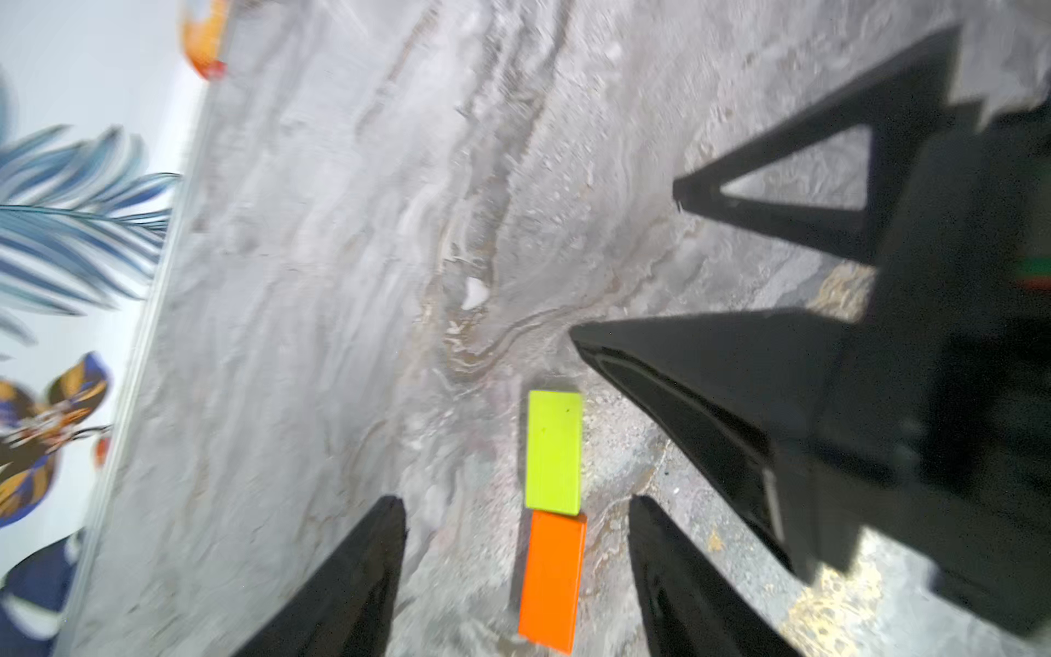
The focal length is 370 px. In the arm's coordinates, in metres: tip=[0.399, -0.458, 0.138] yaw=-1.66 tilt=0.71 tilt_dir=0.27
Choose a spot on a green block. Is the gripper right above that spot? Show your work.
Green block: pixel (554, 453)
Where the gripper would land: (576, 448)
Error right in the image: about -0.013 m
Error up in the image: about -0.002 m
Image right, in the arm's axes = (cos(yaw), sin(yaw)) = (cos(-1.66), sin(-1.66)) = (-0.089, -0.996)
Image up, in the arm's axes = (-sin(yaw), cos(yaw)) = (0.996, -0.089)
Move = error right * image right + error up * image up = -0.013 * (-0.089, -0.996) + (-0.002) * (0.996, -0.089) = (-0.001, 0.013) m
Target = tip + move = (0.399, -0.458) + (-0.001, 0.013) = (0.398, -0.445) m
Length of the move = sqrt((-0.001)^2 + 0.013^2) = 0.013 m
Lined up (within 0.02 m)? 0.013 < 0.02, so yes
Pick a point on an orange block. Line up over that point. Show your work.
Orange block: pixel (551, 581)
Where the gripper would land: (576, 448)
Error right in the image: about -0.016 m
Error up in the image: about -0.064 m
Image right, in the arm's axes = (cos(yaw), sin(yaw)) = (cos(-1.66), sin(-1.66)) = (-0.089, -0.996)
Image up, in the arm's axes = (-sin(yaw), cos(yaw)) = (0.996, -0.089)
Move = error right * image right + error up * image up = -0.016 * (-0.089, -0.996) + (-0.064) * (0.996, -0.089) = (-0.062, 0.022) m
Target = tip + move = (0.399, -0.458) + (-0.062, 0.022) = (0.337, -0.436) m
Length of the move = sqrt((-0.062)^2 + 0.022^2) = 0.066 m
Already lined up (within 0.02 m)? 0.066 >= 0.02, so no
